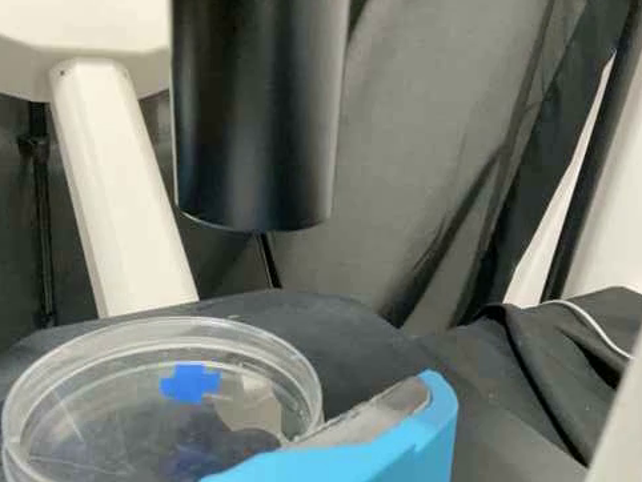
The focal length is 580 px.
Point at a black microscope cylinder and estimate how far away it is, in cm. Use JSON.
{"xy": [256, 115], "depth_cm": 14.3}
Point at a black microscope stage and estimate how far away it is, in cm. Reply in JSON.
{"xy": [490, 453], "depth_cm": 20.3}
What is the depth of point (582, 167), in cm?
78.4
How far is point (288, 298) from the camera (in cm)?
29.5
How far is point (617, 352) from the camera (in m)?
0.59
